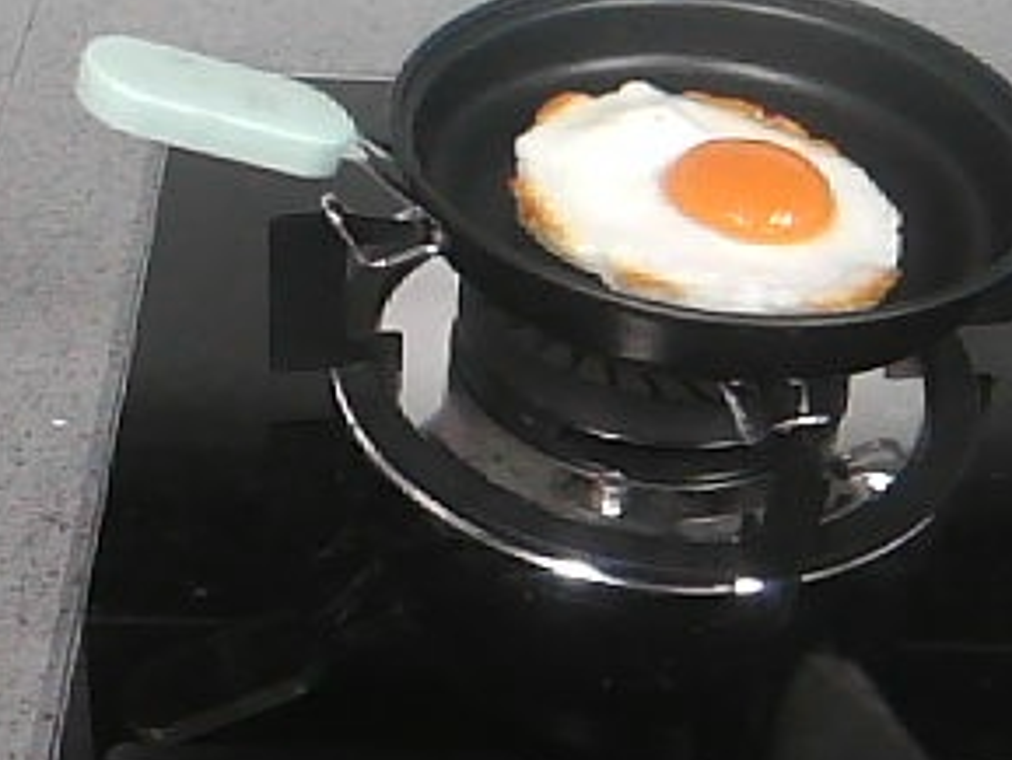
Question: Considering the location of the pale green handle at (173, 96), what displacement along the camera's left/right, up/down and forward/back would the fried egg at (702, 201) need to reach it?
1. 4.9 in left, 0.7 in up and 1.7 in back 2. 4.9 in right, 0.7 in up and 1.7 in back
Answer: 1

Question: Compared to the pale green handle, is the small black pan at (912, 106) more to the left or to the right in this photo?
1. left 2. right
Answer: 2

